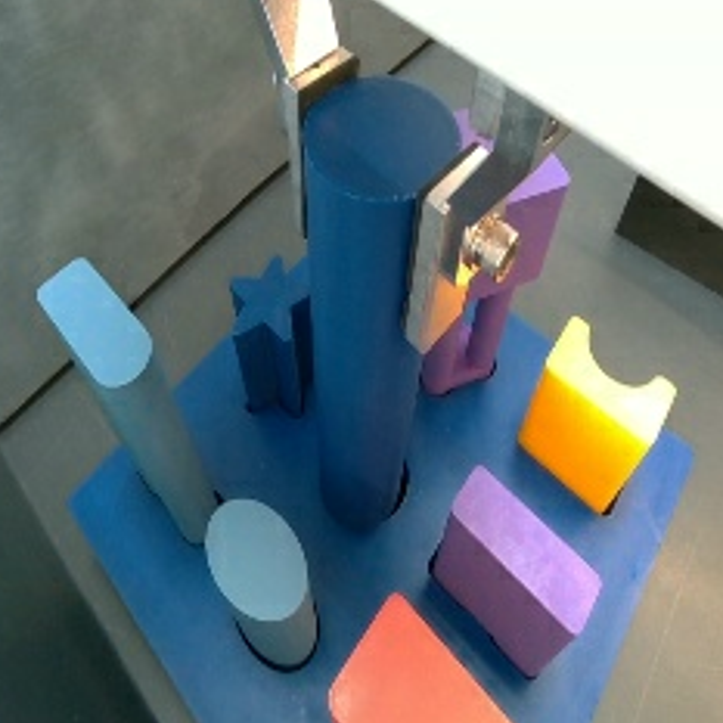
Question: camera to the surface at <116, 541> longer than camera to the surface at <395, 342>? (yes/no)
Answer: yes

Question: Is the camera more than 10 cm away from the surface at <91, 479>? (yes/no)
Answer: yes

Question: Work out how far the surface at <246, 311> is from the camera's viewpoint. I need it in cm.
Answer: Depth: 22.9 cm.

